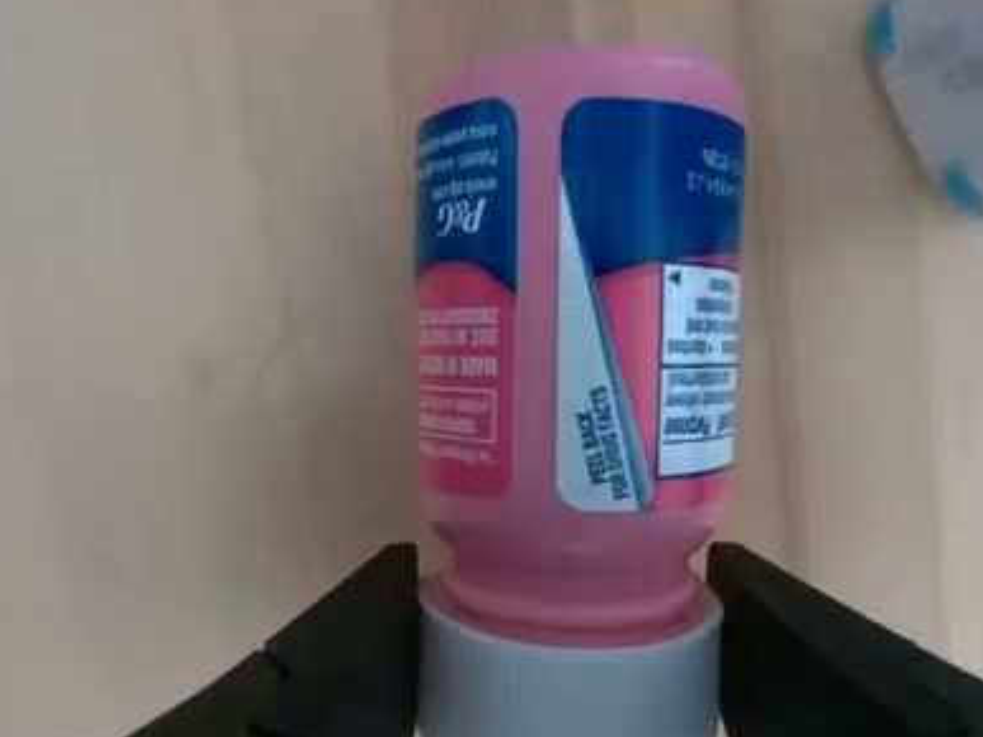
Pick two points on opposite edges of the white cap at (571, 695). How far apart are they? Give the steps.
Physical size ≈ 3.3 cm
Endpoints: (419, 700), (716, 692)
Apparent size = √((716 − 419)² + (700 − 692)²) = 297 px
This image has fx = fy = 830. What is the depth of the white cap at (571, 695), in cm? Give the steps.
Distance = focal length × physical size ÷ apparent size = 830 × 3.3 ÷ 297 = 9.2 cm
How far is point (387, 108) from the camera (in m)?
0.120
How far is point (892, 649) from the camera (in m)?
0.075
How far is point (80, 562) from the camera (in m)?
0.128
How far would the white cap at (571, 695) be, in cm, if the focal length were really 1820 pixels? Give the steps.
Distance = focal length × physical size ÷ apparent size = 1820 × 3.3 ÷ 297 = 20.2 cm
